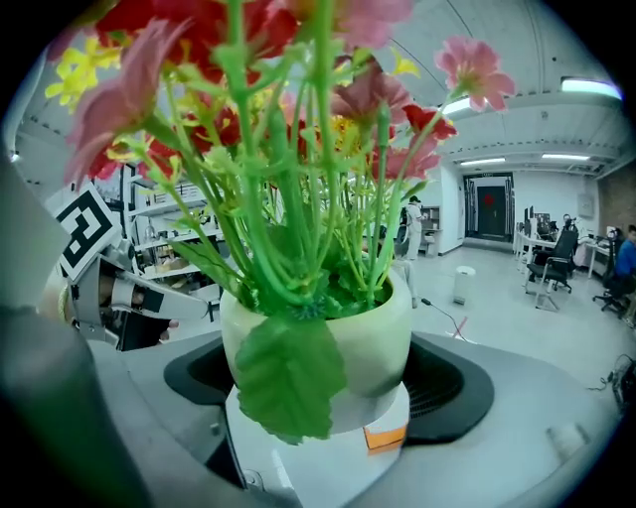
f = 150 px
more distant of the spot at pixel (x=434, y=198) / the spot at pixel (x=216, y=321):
spot at pixel (x=434, y=198)
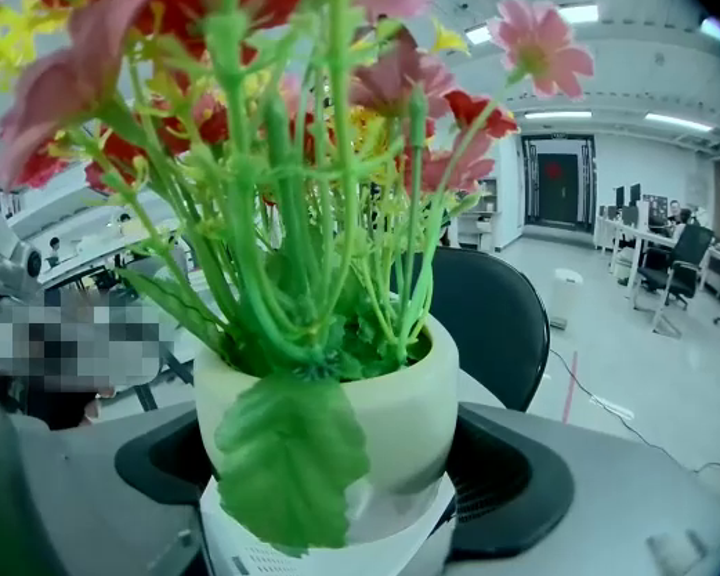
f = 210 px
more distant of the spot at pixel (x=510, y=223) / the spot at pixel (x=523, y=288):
spot at pixel (x=510, y=223)
